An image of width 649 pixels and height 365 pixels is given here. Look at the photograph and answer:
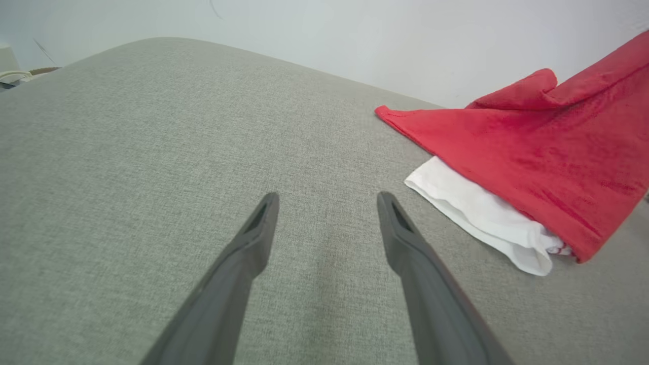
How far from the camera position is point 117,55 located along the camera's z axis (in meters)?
0.28

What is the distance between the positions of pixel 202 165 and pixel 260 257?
0.12 meters

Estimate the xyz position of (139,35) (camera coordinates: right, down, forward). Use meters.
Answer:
(-0.413, -0.317, 0.544)

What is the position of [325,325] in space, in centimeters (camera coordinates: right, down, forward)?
(0.2, 8.1, 13.1)

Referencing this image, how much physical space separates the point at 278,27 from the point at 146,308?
553 millimetres

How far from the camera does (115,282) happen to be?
122 mm

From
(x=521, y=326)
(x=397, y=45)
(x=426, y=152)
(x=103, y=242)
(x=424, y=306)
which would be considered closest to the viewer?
(x=424, y=306)

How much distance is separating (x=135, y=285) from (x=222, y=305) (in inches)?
3.81

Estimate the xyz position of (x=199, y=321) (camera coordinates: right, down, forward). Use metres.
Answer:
(-0.029, 0.034, 0.057)

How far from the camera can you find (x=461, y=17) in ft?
1.60

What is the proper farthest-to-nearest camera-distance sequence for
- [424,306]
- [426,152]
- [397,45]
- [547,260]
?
1. [397,45]
2. [426,152]
3. [547,260]
4. [424,306]

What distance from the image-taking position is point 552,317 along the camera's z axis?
0.16m

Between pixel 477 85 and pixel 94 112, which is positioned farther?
pixel 477 85

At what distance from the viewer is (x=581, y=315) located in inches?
6.55

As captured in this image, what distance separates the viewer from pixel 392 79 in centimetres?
57.3

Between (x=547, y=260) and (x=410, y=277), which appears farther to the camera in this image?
(x=547, y=260)

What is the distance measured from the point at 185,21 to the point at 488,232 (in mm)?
659

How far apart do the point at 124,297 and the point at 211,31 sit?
1.893 ft

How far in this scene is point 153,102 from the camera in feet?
0.72

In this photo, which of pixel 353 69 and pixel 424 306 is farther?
pixel 353 69

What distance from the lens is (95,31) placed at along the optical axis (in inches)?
21.38

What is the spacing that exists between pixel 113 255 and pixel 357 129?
21.5 cm

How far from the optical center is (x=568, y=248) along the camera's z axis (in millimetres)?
197
